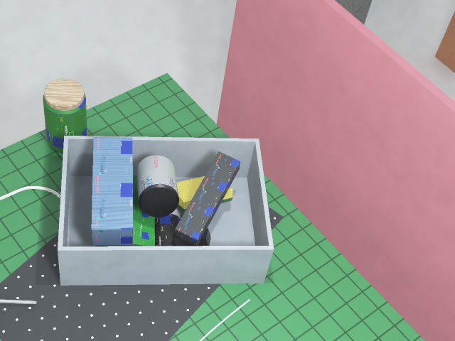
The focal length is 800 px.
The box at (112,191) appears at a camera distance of 1.4 m.
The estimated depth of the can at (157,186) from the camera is 1.4 m.
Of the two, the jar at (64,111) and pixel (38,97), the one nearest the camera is the jar at (64,111).
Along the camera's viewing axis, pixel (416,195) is 1.6 m out.
